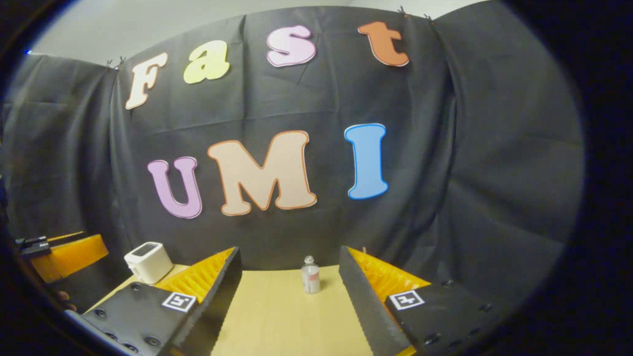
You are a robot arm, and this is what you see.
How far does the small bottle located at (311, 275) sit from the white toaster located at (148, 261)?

Measured in 3D, the distance from the white toaster located at (148, 261) to the small bottle located at (311, 275) is 26.2 in.

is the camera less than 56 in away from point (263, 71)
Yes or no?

Yes.

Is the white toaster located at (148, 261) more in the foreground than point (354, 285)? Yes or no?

No.

